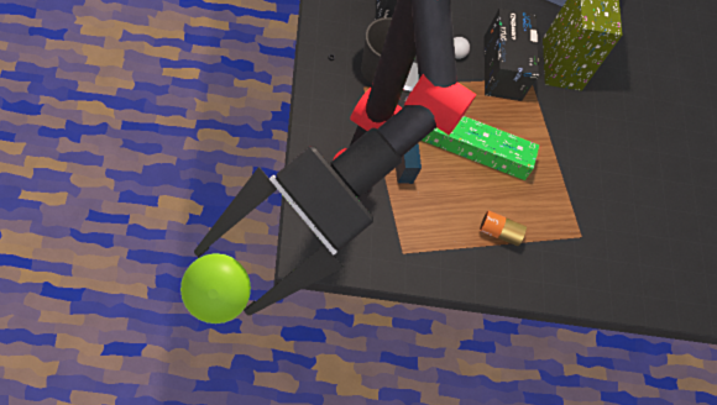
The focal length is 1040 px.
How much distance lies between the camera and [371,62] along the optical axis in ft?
5.229

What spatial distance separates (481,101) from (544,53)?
0.157 m

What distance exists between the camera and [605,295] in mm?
1558

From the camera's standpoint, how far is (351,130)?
1.596m

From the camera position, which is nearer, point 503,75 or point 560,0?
point 503,75

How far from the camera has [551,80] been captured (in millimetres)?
1707

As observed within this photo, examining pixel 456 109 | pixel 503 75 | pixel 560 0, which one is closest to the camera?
pixel 456 109

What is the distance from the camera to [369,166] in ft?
3.521

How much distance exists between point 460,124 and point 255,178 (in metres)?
0.583

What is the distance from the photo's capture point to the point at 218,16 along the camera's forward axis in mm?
2733

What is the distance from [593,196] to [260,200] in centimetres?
72.1

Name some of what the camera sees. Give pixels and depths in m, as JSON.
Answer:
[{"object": "box", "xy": [581, 35], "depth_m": 1.599}, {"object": "battery", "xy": [503, 227], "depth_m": 1.537}]

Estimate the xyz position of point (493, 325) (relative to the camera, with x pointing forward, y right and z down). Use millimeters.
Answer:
(2489, 320, 291)

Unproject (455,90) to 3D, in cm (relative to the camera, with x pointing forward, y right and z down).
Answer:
(107.4, 10.0, -11.5)

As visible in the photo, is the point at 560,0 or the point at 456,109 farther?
the point at 560,0

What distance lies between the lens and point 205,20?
2719 mm

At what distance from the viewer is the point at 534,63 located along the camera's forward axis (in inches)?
64.33

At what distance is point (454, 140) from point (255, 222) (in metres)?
0.982
